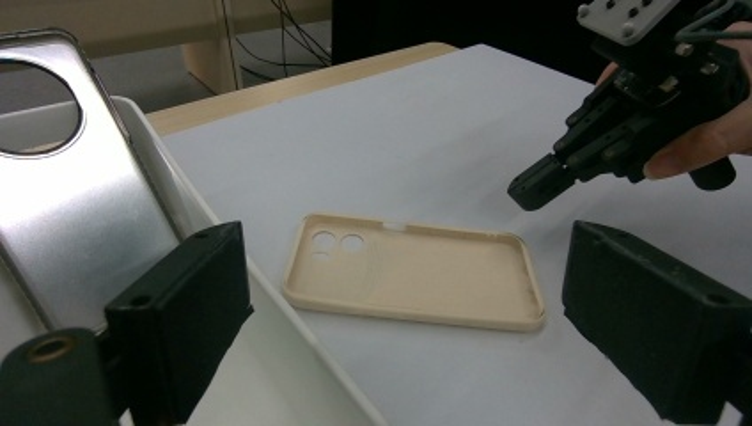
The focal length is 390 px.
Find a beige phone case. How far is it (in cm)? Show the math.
Pixel: (417, 270)
Edges: (289, 259), (536, 285)
Size in the image = sqrt((536 - 289)^2 + (285 - 259)^2) = 248 px
Actual size ≈ 17.1 cm
Distance from the camera = focal length * actual size / size in the image = 390 * 17.1 / 248 = 26.9 cm
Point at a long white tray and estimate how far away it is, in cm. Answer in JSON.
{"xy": [293, 354], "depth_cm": 14.5}
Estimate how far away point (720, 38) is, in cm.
18.9
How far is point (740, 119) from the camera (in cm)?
20.4
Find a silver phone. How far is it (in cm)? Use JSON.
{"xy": [80, 213], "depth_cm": 21.9}
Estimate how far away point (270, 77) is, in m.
2.036
